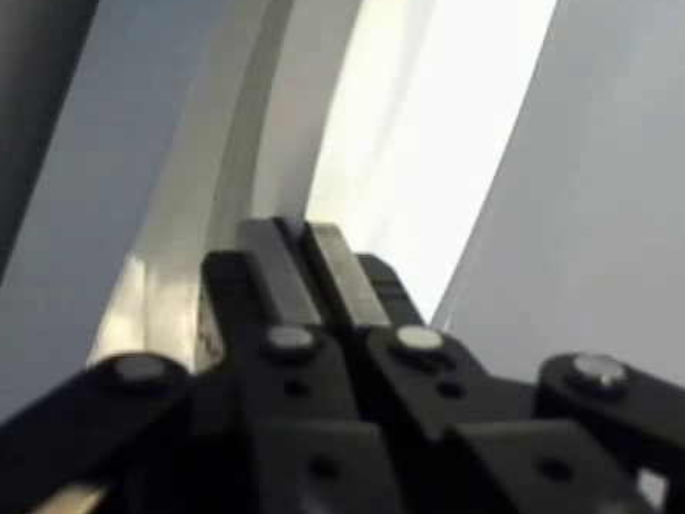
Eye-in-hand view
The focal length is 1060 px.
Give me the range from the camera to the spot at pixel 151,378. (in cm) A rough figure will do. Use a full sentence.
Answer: Relative to the camera, the spot at pixel 151,378 sits at a depth of 12 cm.
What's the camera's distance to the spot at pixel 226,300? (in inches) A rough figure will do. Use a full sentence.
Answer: The spot at pixel 226,300 has a depth from the camera of 6 in.
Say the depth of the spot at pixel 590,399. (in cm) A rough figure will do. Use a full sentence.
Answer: The camera sees the spot at pixel 590,399 at a depth of 13 cm.
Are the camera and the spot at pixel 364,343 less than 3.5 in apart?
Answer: no
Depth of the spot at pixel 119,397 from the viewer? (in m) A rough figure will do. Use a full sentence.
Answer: Looking through the camera, the spot at pixel 119,397 is about 0.12 m away.
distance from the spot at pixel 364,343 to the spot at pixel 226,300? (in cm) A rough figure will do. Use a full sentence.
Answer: Measured in 3D, the distance from the spot at pixel 364,343 to the spot at pixel 226,300 is 2 cm.
